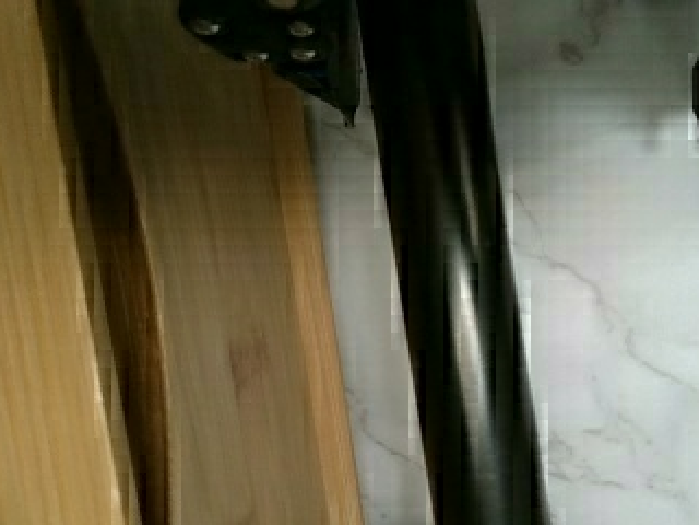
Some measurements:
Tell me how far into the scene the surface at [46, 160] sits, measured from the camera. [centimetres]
Approximately 8.7 centimetres

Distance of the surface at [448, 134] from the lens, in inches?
Approximately 4.5 inches

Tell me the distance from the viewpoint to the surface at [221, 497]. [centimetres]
Approximately 13.0 centimetres

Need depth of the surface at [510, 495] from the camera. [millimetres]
Approximately 118 millimetres

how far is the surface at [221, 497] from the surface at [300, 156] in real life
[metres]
Approximately 0.100 metres

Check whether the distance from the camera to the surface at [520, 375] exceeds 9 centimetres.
Yes

